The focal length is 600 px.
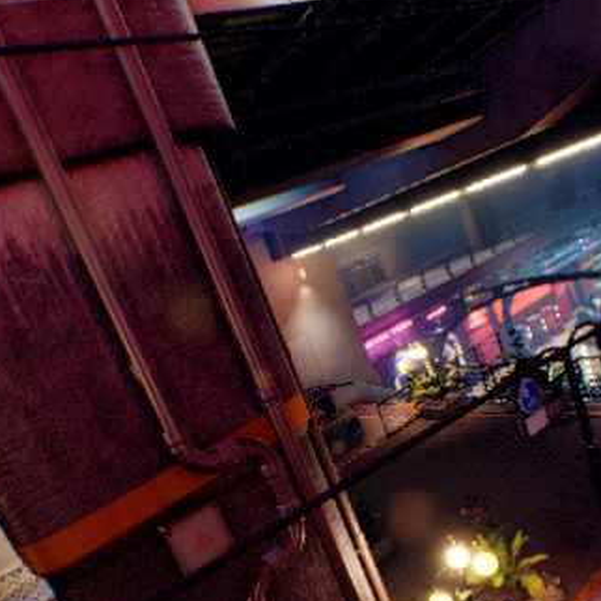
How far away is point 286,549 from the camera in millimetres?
5915

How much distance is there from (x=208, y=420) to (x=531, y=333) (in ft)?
132

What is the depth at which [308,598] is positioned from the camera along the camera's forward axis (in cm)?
630

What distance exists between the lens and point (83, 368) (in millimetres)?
5362

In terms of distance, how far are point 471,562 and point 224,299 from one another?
6090 millimetres

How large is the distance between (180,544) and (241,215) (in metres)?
13.3

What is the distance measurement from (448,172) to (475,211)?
131ft

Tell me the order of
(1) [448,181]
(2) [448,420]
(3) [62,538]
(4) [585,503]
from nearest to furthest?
1. (2) [448,420]
2. (3) [62,538]
3. (4) [585,503]
4. (1) [448,181]

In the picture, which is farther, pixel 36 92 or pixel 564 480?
pixel 564 480

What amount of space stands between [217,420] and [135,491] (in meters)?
1.08

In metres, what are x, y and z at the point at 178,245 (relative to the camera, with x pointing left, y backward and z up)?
(1.20, -6.08, 0.48)

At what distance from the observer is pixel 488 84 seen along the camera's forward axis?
15324mm

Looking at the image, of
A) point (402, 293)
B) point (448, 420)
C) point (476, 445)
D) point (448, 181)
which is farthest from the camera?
point (402, 293)

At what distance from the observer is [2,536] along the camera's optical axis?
78.3 feet

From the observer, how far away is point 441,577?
10.2 m

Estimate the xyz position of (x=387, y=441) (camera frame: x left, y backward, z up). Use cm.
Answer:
(-271, -1808, -444)

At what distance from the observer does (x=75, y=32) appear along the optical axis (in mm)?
5802

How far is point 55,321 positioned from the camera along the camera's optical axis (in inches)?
209

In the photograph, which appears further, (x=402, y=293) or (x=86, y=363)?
(x=402, y=293)

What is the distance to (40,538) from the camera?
496 centimetres

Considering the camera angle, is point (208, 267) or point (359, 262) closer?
point (208, 267)

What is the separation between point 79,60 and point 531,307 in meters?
43.0

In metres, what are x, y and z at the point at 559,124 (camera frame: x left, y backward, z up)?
(-6.36, -15.77, 4.15)
